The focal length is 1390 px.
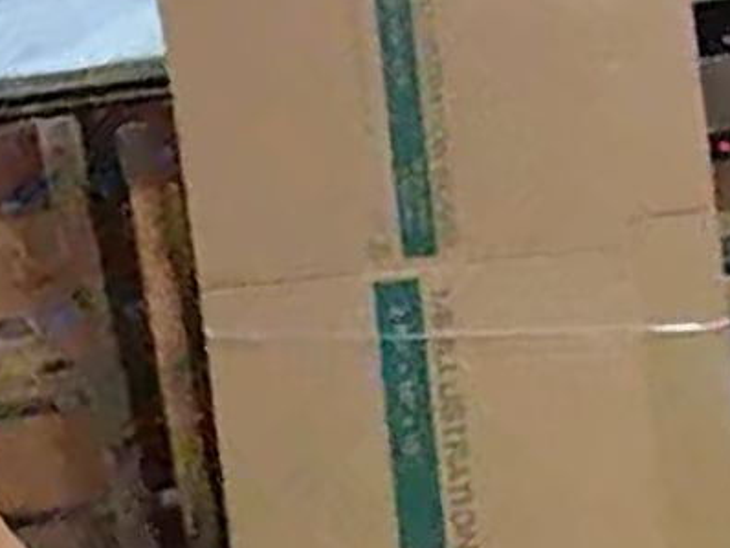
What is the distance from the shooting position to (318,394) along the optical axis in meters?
1.73

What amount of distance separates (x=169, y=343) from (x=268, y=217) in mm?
205

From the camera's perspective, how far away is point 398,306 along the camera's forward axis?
169.4 centimetres

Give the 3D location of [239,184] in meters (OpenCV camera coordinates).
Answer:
(-0.155, -0.112, 1.738)

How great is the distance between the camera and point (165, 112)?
175.4 cm

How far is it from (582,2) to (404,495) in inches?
25.17

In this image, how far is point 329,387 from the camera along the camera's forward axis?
5.657 feet

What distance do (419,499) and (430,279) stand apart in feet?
0.90

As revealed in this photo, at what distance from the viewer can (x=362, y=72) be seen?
1668mm

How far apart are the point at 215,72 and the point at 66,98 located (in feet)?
0.72

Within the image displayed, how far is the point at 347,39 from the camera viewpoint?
1.67 m

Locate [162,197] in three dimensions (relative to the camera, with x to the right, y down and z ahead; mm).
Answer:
(-253, -96, 1757)

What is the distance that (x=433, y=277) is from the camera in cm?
167.1

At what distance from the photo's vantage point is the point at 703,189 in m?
1.68

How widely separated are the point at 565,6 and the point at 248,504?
2.404 feet

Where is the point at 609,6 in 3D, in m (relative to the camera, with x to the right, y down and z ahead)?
(0.295, -0.323, 1.657)

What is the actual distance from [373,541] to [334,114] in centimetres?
52.6

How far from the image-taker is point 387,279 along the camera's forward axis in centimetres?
169.1
